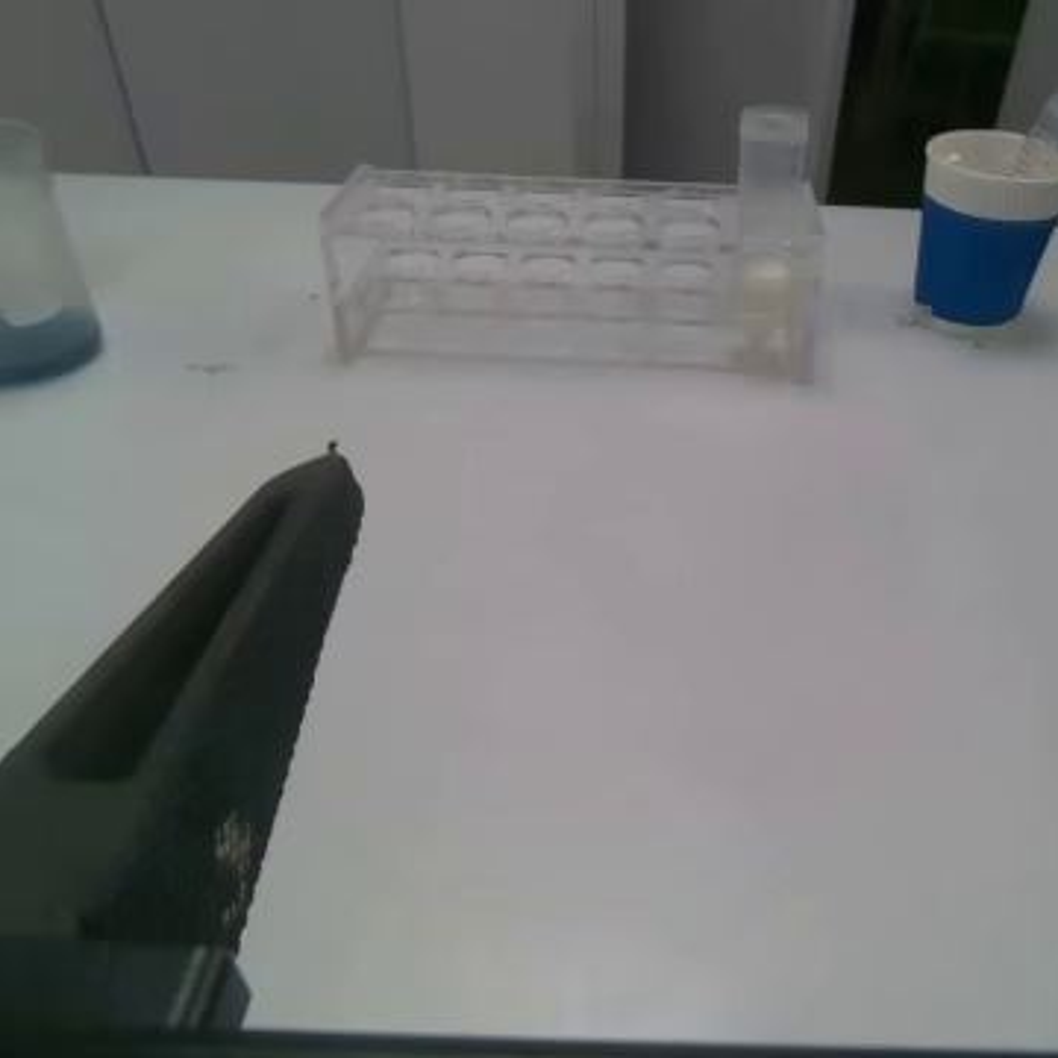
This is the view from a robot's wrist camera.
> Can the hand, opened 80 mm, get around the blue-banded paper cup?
Yes
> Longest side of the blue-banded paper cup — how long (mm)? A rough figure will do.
101
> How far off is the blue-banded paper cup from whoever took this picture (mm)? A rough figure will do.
470
